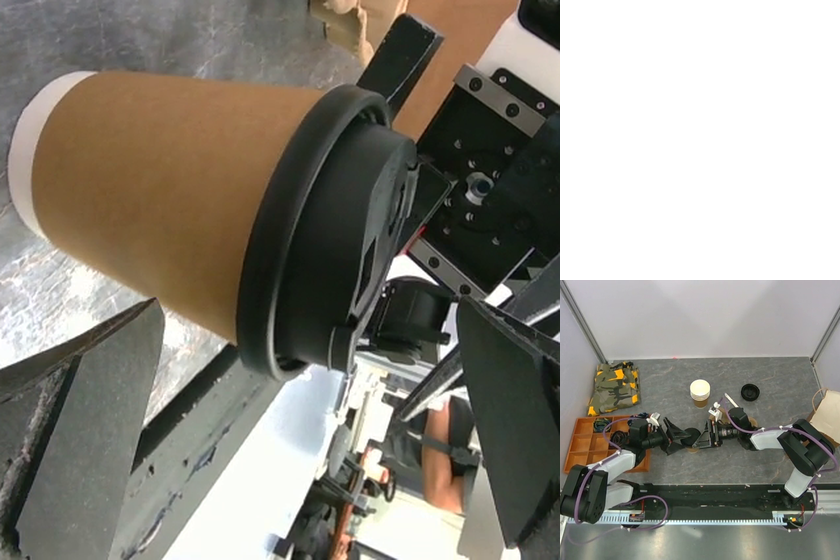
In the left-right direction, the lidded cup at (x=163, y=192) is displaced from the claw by 0.036 meters left.
